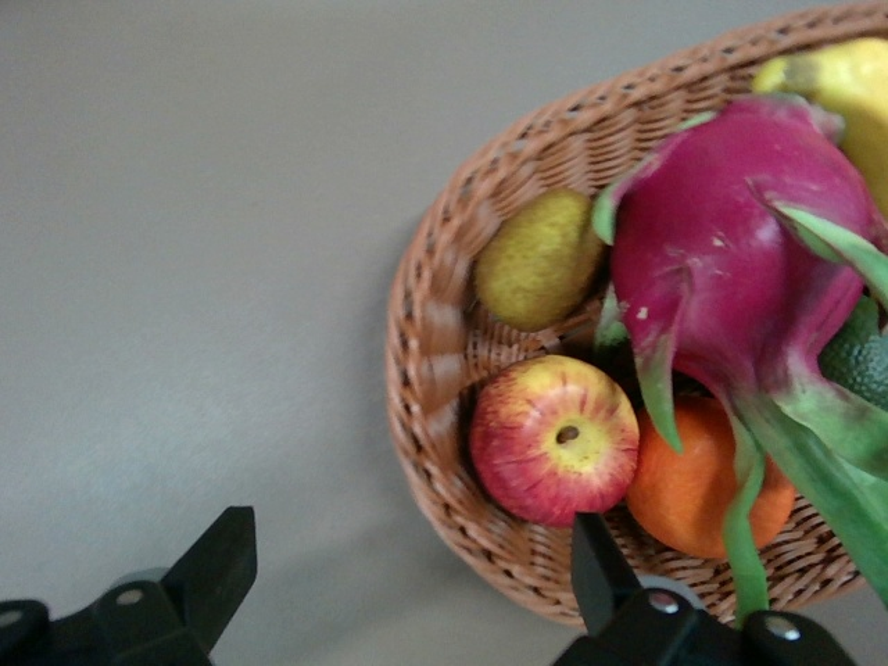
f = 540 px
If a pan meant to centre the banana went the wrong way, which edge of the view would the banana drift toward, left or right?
Right.
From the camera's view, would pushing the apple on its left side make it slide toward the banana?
Yes.
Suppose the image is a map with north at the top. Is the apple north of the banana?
No.
